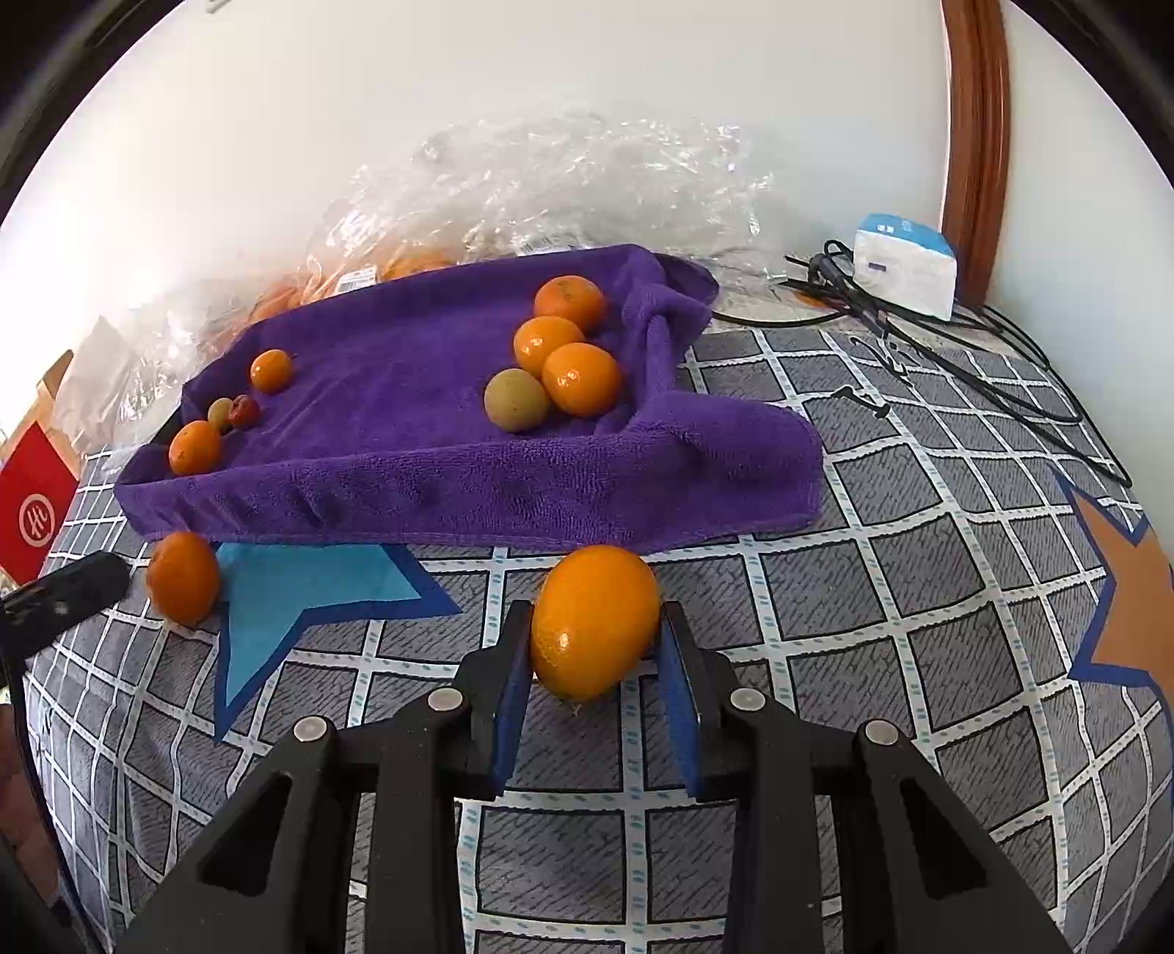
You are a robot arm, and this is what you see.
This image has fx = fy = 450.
Is the yellowish fruit at pixel <596, 607> more than 6 cm in width? Return a boolean.
false

how far away is the purple towel-lined tray at pixel <405, 385> from the camera in this shot
23.1 cm

Which is at less depth: the oval orange at pixel <540, 336> or the yellowish fruit at pixel <596, 607>?
the yellowish fruit

distance from the yellowish fruit at pixel <596, 607> to the oval orange at pixel <540, 336>?
14.4 cm

